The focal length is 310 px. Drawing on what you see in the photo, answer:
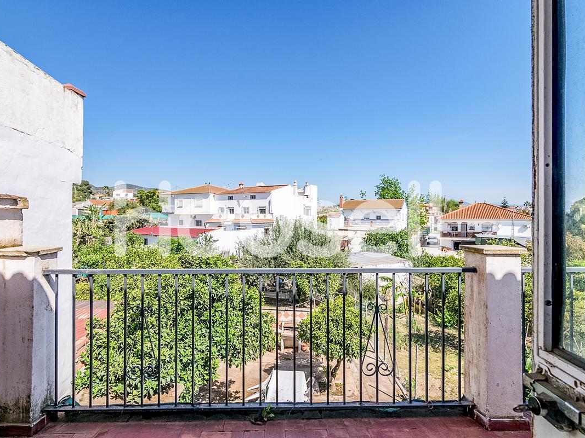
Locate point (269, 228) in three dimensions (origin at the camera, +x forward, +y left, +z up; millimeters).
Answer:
(20230, 1550, -627)

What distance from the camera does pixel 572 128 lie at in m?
0.82

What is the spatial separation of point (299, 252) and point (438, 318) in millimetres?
7228

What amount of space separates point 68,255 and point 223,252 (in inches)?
540

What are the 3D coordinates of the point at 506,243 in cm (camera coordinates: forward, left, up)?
(1348, -892, -102)

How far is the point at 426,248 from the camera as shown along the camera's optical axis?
948 inches

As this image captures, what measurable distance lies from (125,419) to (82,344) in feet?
21.3

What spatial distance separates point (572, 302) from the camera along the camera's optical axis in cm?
83

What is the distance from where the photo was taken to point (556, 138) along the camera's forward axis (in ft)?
2.77

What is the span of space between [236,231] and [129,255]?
23.4ft

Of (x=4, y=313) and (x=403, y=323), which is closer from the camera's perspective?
(x=4, y=313)

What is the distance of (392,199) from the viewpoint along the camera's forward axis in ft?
104

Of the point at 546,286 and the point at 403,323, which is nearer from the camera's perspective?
the point at 546,286

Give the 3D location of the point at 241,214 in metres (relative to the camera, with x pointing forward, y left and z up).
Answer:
(27.54, 4.61, 0.37)

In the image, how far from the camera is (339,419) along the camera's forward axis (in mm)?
1888

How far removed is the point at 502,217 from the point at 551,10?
29.8 meters

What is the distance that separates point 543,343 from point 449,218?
107 feet

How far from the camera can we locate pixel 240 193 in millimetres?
28268

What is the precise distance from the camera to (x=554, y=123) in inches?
33.4

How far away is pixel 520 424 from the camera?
1809mm

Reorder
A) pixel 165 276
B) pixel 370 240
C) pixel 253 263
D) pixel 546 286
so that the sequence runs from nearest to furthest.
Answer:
1. pixel 546 286
2. pixel 165 276
3. pixel 253 263
4. pixel 370 240

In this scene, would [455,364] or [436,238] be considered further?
[436,238]

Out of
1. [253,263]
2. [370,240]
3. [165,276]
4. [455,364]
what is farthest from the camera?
[370,240]
